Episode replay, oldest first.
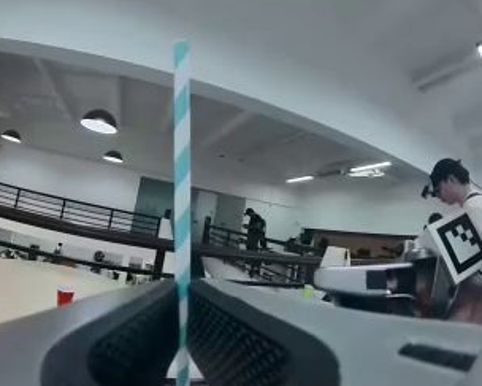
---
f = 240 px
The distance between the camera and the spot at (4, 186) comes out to 4.88 m.
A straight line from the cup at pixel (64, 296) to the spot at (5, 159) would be 7.56 m long.
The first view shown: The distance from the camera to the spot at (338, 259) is 1.60 m.
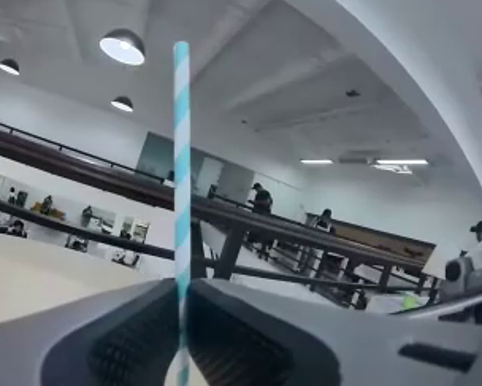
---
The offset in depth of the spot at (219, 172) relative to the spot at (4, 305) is 6.28 m.
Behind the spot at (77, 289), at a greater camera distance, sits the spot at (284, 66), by 3.71 m.
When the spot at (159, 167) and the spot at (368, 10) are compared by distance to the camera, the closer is the spot at (368, 10).
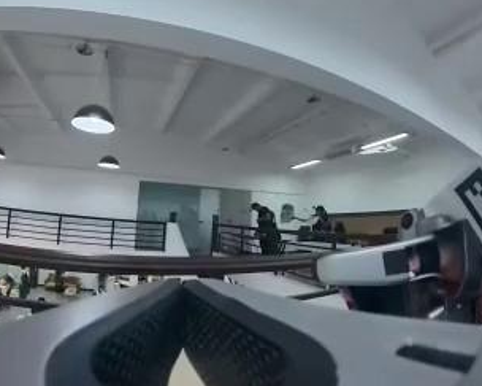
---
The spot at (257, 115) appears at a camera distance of 5.40 m.
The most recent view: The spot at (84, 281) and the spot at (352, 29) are 10.01 m apart.
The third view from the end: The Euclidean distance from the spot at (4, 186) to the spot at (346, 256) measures 8.25 m.
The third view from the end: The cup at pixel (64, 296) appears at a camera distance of 0.68 m.
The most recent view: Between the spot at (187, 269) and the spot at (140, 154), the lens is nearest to the spot at (187, 269).
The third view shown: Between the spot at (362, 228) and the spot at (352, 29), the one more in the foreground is the spot at (352, 29).
